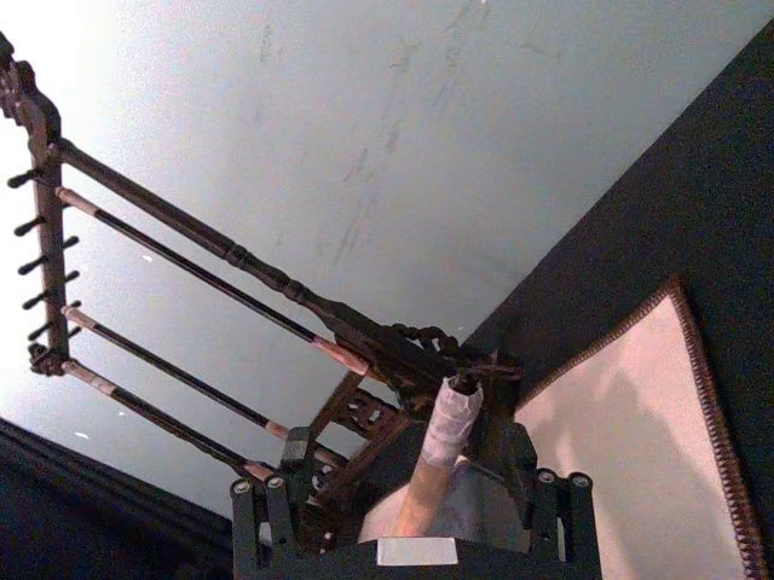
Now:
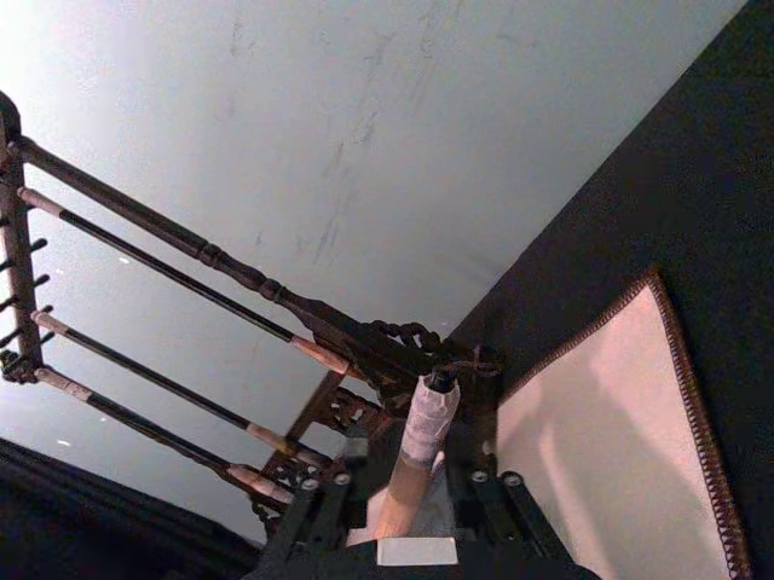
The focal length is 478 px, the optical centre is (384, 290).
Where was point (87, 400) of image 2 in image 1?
[111, 394]
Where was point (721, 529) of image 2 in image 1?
[739, 537]
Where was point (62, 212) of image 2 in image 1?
[97, 211]
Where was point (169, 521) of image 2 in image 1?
[182, 516]
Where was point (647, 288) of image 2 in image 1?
[668, 298]
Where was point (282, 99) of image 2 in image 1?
[308, 105]
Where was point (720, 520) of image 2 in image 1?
[738, 528]
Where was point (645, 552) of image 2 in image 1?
[662, 558]
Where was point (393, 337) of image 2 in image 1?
[412, 340]
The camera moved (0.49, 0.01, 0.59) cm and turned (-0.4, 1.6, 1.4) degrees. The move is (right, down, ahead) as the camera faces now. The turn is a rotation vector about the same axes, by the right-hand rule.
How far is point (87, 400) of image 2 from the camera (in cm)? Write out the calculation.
Same point in image 1: (111, 394)
Lens distortion: small
Without the rotation = (111, 394) rotated by (0.4, -1.6, -1.4) degrees = (96, 399)
Parallax in x = 96 - 87 = 9 px, too small to triangulate
Estimated depth ~ 41.3 cm
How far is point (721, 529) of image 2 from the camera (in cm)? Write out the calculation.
Same point in image 1: (739, 537)
Lens distortion: small
Without the rotation = (739, 537) rotated by (0.4, -1.6, -1.4) degrees = (723, 520)
Parallax in y = 520 - 529 = -9 px, too small to triangulate
Estimated depth ~ 13.6 cm
